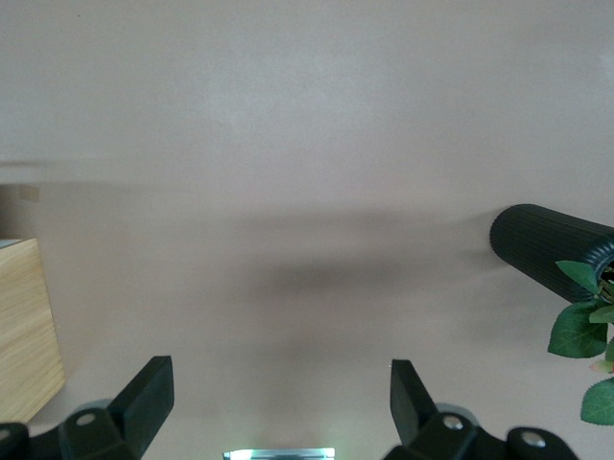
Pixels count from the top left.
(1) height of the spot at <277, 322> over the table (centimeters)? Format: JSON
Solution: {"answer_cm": 0.0}
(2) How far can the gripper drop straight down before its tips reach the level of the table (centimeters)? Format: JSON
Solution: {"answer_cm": 39.7}
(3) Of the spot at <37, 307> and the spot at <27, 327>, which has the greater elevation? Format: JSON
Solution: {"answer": "spot at <27, 327>"}
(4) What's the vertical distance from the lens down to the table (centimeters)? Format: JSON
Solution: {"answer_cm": 54.3}
